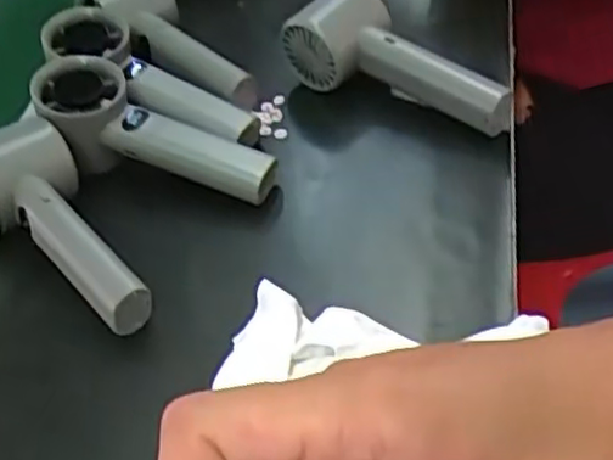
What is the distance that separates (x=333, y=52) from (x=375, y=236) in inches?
5.05

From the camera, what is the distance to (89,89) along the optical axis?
510 millimetres

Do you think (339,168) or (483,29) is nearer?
(339,168)

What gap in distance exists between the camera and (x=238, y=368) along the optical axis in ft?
1.35

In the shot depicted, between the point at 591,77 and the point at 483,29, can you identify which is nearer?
the point at 483,29

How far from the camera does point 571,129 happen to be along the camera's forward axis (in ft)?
2.56

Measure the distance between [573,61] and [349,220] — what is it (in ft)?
1.09

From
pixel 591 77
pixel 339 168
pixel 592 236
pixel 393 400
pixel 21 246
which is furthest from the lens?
pixel 592 236

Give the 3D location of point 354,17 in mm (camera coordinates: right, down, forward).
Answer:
(31, -137, 540)

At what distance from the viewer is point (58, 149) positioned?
1.590 feet

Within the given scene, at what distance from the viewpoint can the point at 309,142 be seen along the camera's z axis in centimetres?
56.3

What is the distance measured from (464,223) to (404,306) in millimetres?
63

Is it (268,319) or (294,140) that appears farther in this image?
(294,140)

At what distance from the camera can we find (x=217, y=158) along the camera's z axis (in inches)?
19.43

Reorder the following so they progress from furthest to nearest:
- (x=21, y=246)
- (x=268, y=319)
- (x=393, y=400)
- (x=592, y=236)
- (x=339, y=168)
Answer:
1. (x=592, y=236)
2. (x=339, y=168)
3. (x=21, y=246)
4. (x=268, y=319)
5. (x=393, y=400)

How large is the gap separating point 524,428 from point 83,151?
38.5cm

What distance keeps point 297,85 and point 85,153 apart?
151mm

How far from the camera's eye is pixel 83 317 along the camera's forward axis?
17.58 inches

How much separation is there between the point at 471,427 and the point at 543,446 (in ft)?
0.05

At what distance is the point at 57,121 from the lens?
1.599 ft

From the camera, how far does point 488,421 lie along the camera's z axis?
0.573 ft

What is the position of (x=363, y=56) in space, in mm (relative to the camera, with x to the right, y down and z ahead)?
(37, -112, 544)

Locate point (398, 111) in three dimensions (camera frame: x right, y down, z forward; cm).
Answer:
(6.0, -7.8, 55.0)
